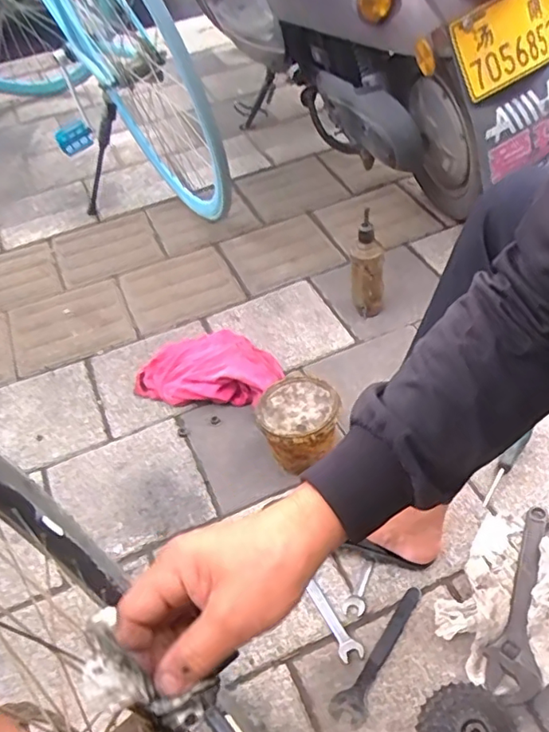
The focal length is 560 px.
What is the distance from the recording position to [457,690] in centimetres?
62.5

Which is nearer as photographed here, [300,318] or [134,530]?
[134,530]

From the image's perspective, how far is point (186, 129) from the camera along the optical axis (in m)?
1.745

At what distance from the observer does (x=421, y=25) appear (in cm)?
106.2

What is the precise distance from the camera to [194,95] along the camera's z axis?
51.21 inches

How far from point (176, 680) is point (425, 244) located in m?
1.182

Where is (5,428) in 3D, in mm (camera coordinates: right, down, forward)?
(-483, 121, 1066)

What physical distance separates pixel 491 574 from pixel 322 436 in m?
0.319

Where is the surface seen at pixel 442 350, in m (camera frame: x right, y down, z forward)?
(0.113, -0.009, 0.374)

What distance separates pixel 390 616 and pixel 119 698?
0.498m

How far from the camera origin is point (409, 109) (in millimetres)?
1263

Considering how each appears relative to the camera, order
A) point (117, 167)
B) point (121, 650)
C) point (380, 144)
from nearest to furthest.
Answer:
point (121, 650) < point (380, 144) < point (117, 167)

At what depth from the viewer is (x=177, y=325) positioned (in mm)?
1243

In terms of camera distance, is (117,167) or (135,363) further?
(117,167)

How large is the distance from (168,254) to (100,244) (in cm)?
20.0

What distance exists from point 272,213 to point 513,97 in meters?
0.642

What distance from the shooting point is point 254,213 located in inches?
58.62

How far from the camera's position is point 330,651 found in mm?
703

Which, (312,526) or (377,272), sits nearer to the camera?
(312,526)

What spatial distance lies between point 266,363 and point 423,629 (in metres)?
0.558

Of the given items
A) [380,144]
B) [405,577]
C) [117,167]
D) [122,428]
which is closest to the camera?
[405,577]

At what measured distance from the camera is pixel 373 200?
1482 millimetres

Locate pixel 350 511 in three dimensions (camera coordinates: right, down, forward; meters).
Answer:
(0.053, 0.101, 0.373)
